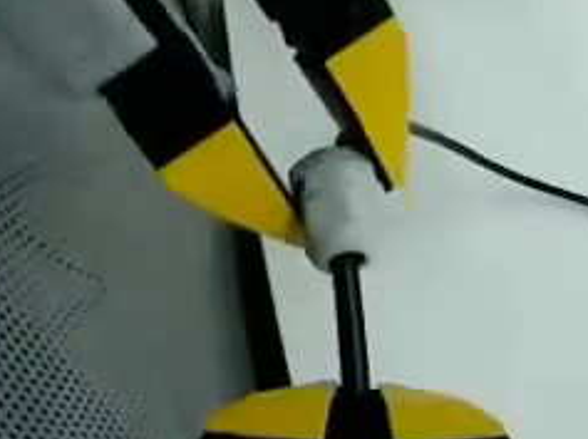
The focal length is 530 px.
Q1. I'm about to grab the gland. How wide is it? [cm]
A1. 2.1

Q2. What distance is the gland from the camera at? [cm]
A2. 11.9

